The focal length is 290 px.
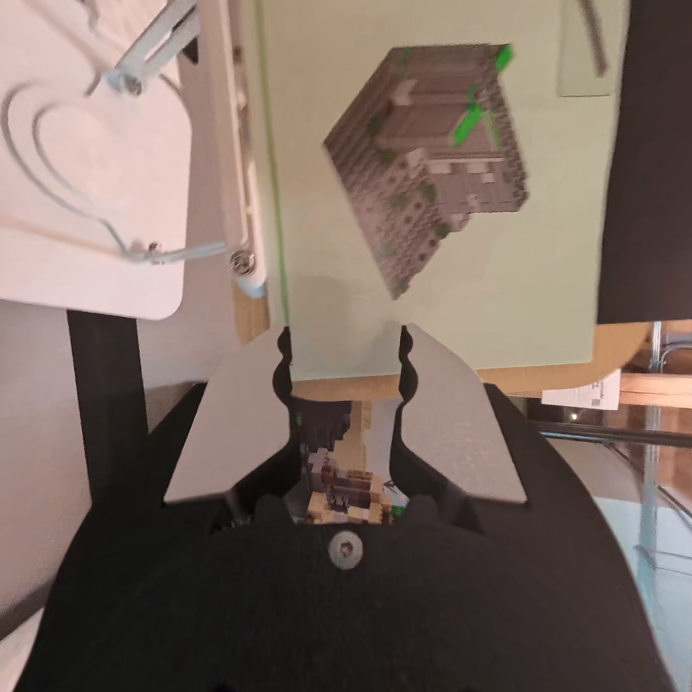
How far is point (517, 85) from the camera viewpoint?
138mm

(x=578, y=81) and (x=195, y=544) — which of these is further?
(x=578, y=81)

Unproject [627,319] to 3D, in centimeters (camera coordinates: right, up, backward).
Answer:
(15.8, 1.5, -16.3)

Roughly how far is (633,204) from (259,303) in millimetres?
203

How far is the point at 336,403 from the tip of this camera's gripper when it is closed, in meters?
0.131

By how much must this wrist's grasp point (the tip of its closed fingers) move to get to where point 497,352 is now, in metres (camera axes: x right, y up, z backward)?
(0.083, -0.012, -0.016)

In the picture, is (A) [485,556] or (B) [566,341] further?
(B) [566,341]

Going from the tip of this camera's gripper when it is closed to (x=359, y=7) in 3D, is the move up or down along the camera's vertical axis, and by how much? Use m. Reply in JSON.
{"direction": "up", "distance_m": 0.143}

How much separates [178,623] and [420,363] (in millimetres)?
84

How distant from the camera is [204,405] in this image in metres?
0.084

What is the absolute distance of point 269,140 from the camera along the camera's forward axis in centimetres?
13.6

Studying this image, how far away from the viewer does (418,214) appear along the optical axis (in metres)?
0.146

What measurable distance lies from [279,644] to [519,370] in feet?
0.544

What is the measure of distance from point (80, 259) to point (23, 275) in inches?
1.41

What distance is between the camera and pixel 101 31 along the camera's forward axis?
22.3 cm

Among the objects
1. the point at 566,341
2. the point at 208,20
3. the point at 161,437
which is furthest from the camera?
the point at 566,341

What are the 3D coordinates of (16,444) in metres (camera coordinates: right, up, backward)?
(-0.213, -0.064, -0.188)

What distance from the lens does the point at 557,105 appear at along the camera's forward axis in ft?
0.460

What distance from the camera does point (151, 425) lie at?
26.9 cm

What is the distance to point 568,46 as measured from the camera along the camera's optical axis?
136mm

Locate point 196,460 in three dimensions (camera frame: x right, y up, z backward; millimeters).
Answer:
(-35, -27, -68)

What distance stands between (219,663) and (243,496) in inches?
1.09

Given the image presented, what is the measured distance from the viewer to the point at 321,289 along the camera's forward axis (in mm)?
149

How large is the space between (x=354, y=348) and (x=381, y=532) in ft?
0.355

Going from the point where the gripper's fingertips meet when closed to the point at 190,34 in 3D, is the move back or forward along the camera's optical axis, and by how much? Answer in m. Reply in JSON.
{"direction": "forward", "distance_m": 0.053}

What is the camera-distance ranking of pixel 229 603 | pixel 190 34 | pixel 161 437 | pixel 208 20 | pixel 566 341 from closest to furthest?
1. pixel 229 603
2. pixel 161 437
3. pixel 208 20
4. pixel 566 341
5. pixel 190 34
